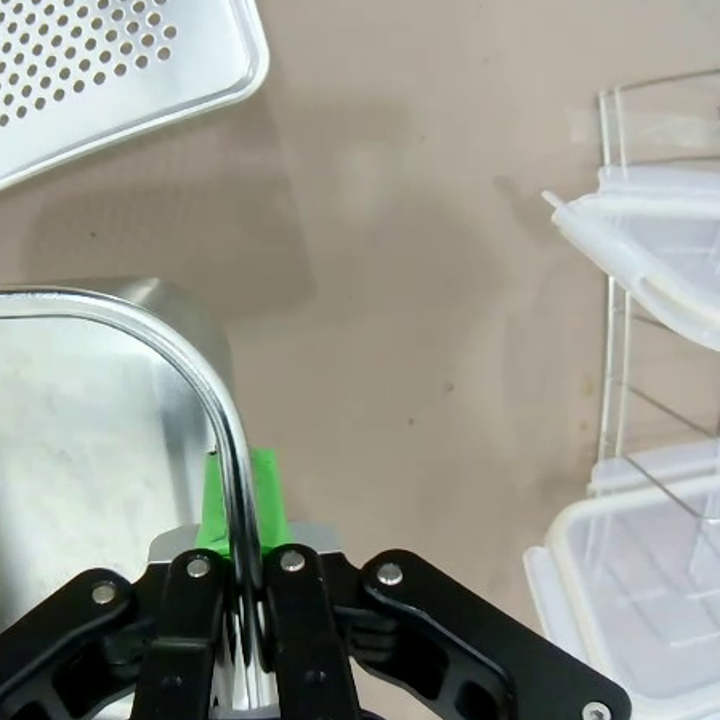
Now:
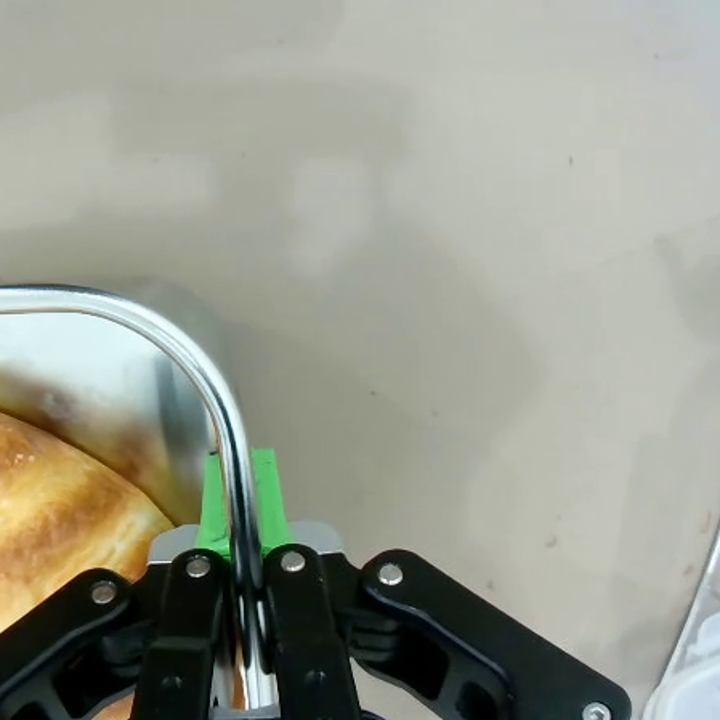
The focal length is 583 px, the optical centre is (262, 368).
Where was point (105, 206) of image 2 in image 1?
[152, 193]
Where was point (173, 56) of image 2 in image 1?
[182, 108]
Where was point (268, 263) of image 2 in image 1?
[244, 218]
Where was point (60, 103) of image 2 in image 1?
[122, 138]
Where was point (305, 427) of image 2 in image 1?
[273, 312]
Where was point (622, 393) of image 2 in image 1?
[485, 284]
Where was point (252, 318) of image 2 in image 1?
[237, 249]
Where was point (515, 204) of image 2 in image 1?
[387, 170]
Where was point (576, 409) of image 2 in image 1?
[450, 295]
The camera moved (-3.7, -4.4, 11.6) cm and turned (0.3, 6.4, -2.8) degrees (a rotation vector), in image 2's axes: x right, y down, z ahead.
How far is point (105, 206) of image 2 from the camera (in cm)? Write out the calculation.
Match in image 1: (152, 193)
Lens distortion: too large to triangulate
Estimated depth ≈ 15.0 cm
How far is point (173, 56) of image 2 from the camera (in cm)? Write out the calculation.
Match in image 1: (182, 108)
Lens distortion: too large to triangulate
Estimated depth ≈ 13.9 cm
